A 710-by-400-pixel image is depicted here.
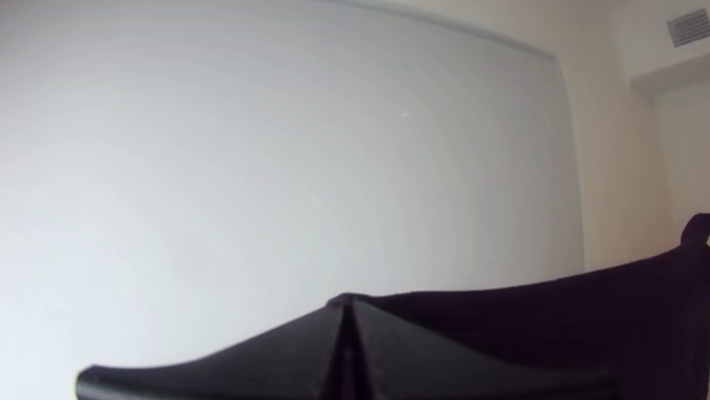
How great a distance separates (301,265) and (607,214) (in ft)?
3.67

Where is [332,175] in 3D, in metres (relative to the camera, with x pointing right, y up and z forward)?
(-0.048, 0.052, 0.830)

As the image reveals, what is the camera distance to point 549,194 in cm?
109.2

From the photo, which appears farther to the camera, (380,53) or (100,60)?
(380,53)

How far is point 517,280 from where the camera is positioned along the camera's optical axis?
991mm

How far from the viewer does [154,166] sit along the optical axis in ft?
2.29

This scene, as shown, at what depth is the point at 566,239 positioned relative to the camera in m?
1.10

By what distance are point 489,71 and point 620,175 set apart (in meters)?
0.74

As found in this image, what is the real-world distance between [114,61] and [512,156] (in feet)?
3.38

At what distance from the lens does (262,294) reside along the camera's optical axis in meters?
0.74

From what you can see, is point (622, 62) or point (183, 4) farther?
point (622, 62)

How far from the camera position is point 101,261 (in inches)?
24.86

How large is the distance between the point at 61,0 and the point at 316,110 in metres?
0.68

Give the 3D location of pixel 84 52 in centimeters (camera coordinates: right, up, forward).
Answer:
(-57.9, 32.4, 65.8)

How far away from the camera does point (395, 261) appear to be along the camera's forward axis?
85.6 cm

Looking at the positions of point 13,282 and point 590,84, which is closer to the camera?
point 13,282

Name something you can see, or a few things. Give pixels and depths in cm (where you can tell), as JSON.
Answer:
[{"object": "t-shirt", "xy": [556, 351]}, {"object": "large white board", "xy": [248, 157], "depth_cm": 76.9}]

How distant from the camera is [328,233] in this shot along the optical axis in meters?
0.81
